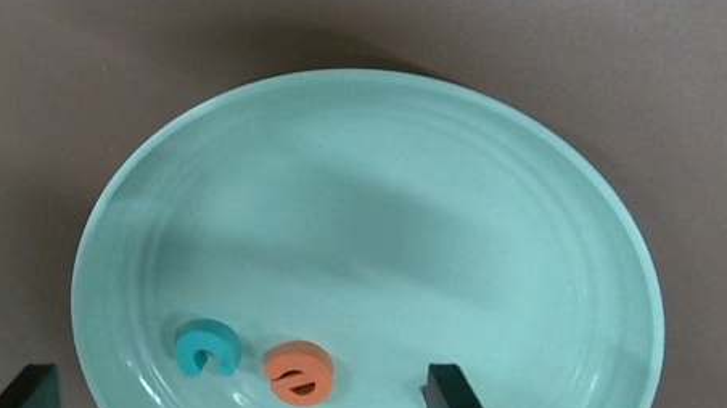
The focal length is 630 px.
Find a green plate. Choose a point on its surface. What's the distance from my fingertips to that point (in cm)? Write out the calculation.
Where the fingertips would meet: pixel (245, 377), depth ~ 16.4 cm
Green plate: pixel (388, 219), depth ~ 21.8 cm
Forward = object depth - fingertip depth = 21.8 - 16.4 = 5.4 cm
Right of the fingertips ~ 4.6 cm
Down from the fingertips ~ -3.5 cm
Total distance = sqrt(forward**2 + right**2 + down**2) = sqrt(5.4**2 + 4.6**2 + (-3.5)**2) = 7.9 cm
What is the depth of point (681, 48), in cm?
19.1
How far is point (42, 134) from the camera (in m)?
0.229
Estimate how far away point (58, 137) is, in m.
0.229
